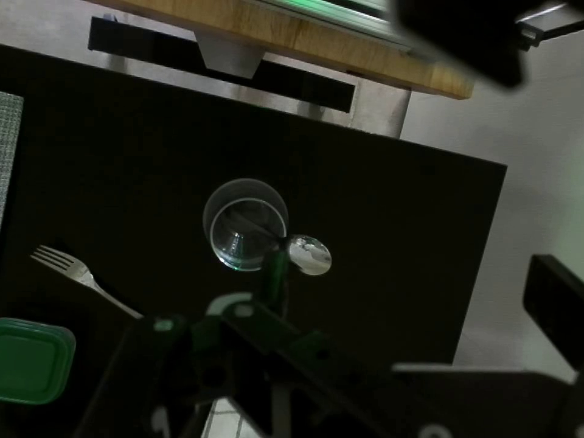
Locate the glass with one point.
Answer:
(241, 235)

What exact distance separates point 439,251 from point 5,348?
1.654 feet

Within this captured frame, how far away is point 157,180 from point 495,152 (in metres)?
0.65

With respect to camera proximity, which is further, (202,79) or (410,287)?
(202,79)

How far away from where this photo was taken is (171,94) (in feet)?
1.60

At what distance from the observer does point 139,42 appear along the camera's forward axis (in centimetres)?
108.7

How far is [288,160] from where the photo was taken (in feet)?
1.70

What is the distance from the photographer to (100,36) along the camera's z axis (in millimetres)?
1074

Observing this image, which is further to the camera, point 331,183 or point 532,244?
point 532,244

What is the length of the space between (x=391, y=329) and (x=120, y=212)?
363mm

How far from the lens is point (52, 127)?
47.9cm

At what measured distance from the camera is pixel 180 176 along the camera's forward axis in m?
0.51

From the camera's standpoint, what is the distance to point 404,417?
72 millimetres

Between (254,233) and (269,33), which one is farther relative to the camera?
(269,33)

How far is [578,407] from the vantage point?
7.3cm

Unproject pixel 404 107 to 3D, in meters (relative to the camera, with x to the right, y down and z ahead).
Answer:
(0.323, -0.317, 1.258)

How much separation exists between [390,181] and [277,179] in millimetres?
138

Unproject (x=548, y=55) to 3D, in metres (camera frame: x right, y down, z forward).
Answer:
(0.442, -0.283, 0.744)
